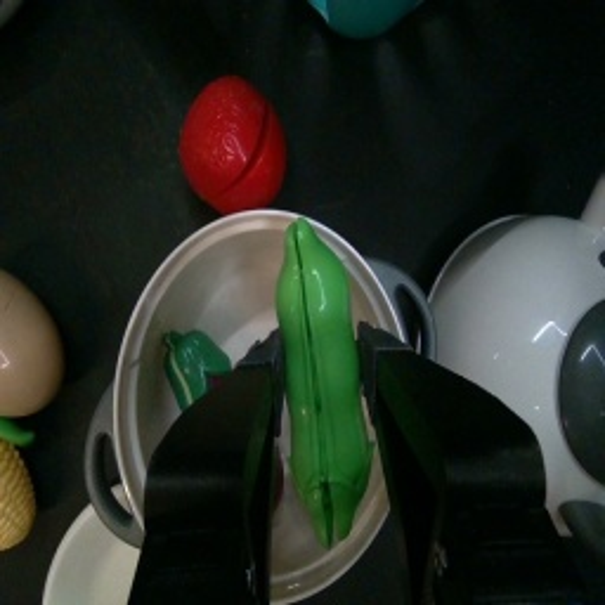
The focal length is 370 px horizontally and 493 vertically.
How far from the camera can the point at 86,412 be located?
0.777 ft

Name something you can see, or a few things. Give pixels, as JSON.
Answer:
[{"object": "white round appliance", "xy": [532, 308]}, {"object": "white bowl", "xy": [178, 296]}, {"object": "red strawberry", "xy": [235, 140]}]
